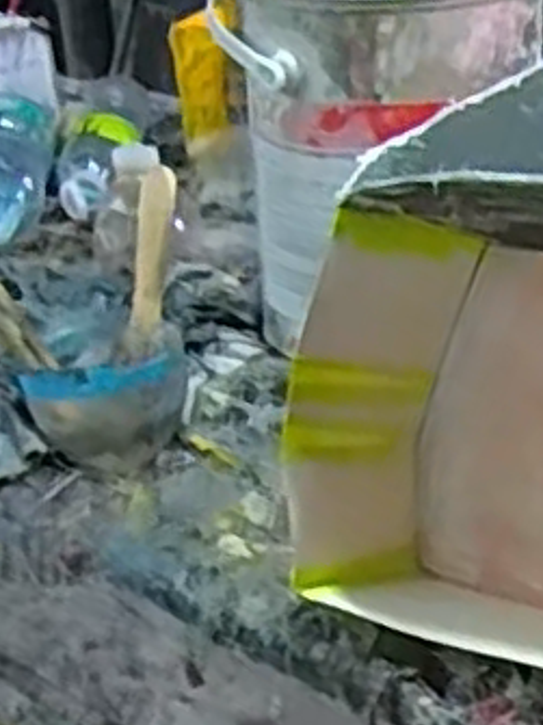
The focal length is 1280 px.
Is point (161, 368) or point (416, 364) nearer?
point (416, 364)

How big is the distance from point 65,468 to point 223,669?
97.1cm

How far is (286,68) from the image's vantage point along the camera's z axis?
0.656m

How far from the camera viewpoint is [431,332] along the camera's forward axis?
45.1 cm

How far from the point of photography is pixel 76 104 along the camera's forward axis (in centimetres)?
126.0

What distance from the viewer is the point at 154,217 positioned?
2.103ft

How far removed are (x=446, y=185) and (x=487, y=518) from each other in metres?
0.139

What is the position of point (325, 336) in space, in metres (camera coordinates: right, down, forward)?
(0.019, -0.009, 0.446)

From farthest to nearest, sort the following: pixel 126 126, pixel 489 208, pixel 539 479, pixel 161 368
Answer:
pixel 126 126
pixel 161 368
pixel 539 479
pixel 489 208

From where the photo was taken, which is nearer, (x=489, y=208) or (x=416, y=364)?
(x=489, y=208)

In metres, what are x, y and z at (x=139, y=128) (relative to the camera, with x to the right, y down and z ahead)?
(-0.117, -0.207, 1.143)

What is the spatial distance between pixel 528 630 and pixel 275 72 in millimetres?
327

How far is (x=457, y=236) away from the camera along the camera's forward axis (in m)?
0.430

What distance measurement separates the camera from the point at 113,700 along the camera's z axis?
1.588m

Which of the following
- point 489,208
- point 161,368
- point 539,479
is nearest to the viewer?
point 489,208

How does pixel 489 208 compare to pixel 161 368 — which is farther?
pixel 161 368

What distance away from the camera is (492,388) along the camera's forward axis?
44.1 centimetres

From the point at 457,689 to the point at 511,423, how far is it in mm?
97

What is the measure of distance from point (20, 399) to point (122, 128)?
0.512 m

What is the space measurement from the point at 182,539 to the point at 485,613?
0.493ft

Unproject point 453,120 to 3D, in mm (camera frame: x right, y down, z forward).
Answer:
(69, -91, 482)

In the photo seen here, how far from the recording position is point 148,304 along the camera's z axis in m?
0.643

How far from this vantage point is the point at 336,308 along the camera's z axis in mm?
442
